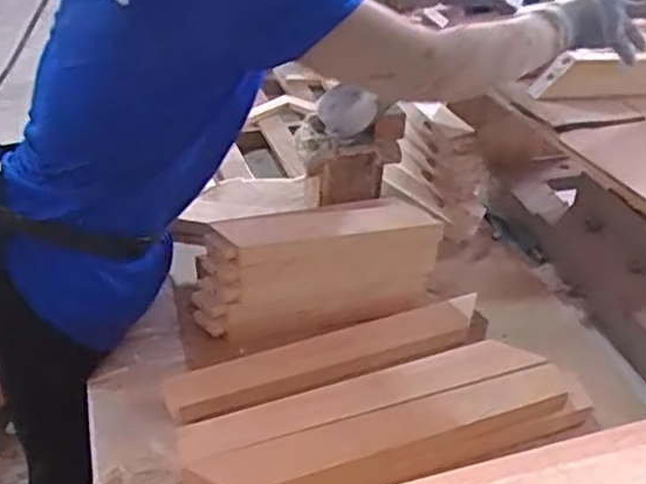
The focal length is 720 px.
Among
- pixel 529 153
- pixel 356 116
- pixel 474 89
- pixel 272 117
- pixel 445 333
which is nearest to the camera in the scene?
pixel 474 89

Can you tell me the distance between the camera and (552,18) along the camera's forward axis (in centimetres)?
85.9

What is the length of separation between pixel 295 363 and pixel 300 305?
96 mm

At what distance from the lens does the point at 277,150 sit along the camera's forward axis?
2.612 meters

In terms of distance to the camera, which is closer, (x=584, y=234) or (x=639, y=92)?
(x=639, y=92)

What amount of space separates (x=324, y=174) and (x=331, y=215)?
176mm

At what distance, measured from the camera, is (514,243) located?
3.748 feet

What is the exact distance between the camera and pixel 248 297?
2.980ft

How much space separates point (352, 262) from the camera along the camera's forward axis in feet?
3.045

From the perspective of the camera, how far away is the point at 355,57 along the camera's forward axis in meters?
0.727

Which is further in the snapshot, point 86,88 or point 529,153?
point 529,153

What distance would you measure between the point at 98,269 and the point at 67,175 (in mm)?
115

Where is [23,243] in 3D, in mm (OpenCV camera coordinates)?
(-344, 2, 826)

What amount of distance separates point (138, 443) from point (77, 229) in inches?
9.92

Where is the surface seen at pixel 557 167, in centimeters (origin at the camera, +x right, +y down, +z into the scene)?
(42.2, -13.4, 129.3)

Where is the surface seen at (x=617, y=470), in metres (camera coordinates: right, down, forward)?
(0.203, 0.158, 0.493)

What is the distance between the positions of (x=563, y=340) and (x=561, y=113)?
30.8 centimetres

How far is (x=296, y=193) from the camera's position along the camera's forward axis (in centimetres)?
122.9

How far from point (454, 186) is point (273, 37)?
469 millimetres

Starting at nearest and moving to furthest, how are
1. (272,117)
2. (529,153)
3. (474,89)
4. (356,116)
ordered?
(474,89) < (356,116) < (529,153) < (272,117)

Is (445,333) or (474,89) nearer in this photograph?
(474,89)

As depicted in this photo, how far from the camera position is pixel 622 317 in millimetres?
983

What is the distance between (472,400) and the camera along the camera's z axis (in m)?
0.800
